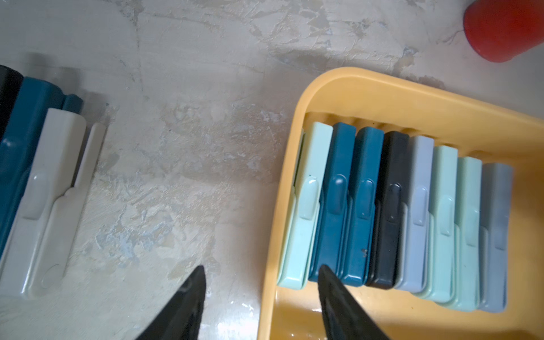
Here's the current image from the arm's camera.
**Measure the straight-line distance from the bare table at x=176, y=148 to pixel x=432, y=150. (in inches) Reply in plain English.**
I'd say 10.1 inches.

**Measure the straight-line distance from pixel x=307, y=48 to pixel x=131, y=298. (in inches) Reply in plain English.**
I'd say 11.9 inches.

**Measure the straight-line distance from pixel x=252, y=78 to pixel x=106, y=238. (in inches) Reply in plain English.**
I'd say 8.2 inches.

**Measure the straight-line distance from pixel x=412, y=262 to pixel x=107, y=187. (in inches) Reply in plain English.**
I'd say 11.5 inches.

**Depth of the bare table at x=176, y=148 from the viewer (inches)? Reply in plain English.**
I'd estimate 7.7 inches.

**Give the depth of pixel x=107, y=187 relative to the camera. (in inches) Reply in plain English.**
I'd estimate 7.2 inches.

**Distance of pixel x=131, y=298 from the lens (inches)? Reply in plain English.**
Its depth is about 6.9 inches.

